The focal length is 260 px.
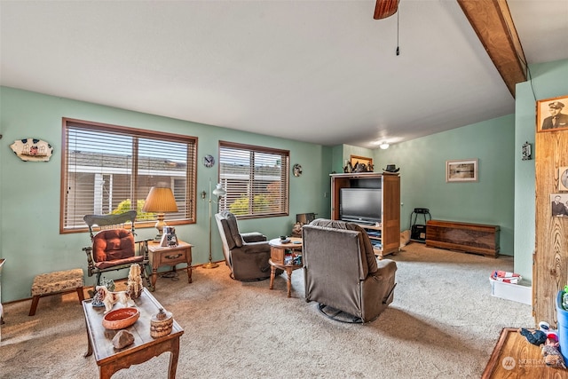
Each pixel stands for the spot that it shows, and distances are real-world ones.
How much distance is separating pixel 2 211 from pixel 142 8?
2.76 meters

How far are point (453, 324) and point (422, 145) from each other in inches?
195

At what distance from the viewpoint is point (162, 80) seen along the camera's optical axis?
286cm

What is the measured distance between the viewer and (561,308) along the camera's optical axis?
132 centimetres

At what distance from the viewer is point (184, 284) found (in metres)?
3.53

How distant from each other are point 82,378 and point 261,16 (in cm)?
289

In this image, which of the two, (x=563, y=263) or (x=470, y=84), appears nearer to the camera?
(x=563, y=263)

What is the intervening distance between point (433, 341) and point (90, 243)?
13.1 feet

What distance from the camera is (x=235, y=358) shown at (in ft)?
6.61

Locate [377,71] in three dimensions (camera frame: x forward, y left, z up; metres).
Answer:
(3.02, -1.08, 1.36)

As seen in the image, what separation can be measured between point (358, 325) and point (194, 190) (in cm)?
313

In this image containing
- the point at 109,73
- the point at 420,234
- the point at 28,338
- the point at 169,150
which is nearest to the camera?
the point at 28,338

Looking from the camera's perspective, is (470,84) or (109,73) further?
(470,84)

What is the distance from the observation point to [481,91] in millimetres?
3922

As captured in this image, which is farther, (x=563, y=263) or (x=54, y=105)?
(x=54, y=105)

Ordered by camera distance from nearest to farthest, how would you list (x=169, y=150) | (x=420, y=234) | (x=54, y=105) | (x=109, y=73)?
(x=109, y=73)
(x=54, y=105)
(x=169, y=150)
(x=420, y=234)

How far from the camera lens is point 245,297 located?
312 cm

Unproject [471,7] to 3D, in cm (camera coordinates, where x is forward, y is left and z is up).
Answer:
(200, -143, 139)

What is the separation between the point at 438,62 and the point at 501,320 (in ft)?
9.17

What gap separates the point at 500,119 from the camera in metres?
5.32

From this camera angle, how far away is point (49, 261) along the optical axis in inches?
123

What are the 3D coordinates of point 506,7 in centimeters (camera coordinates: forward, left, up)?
(223, -189, 155)

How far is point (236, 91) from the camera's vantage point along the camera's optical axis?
3271mm
